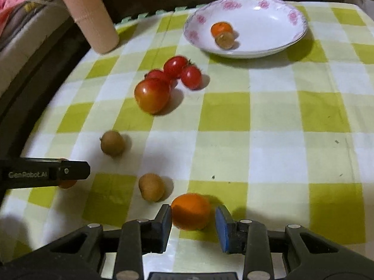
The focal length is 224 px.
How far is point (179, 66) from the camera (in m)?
0.261
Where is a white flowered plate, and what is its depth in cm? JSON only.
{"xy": [274, 25], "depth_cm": 27.7}
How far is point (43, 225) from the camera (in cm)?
21.4
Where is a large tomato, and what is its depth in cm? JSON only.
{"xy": [151, 95], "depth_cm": 23.2}
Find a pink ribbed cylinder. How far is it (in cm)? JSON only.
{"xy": [87, 8], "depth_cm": 27.2}
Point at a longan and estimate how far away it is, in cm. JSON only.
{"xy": [225, 40], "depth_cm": 25.9}
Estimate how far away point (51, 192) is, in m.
0.235
